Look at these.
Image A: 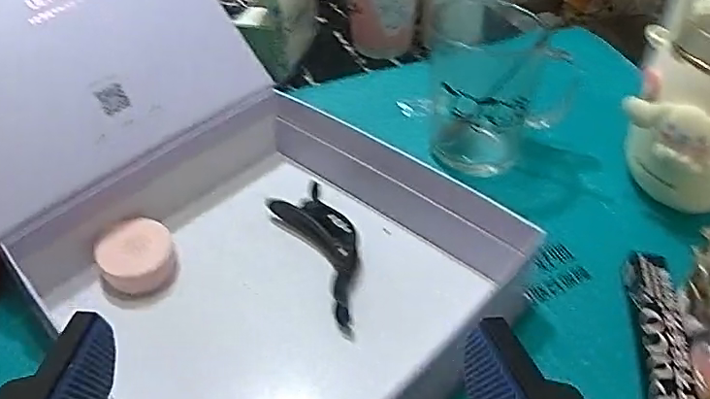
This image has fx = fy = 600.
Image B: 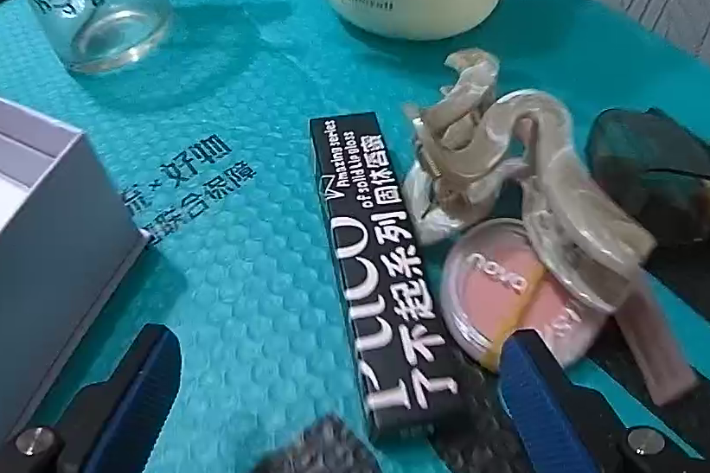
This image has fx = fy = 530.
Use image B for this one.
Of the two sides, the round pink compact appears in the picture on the right.
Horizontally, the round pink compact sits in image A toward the left.
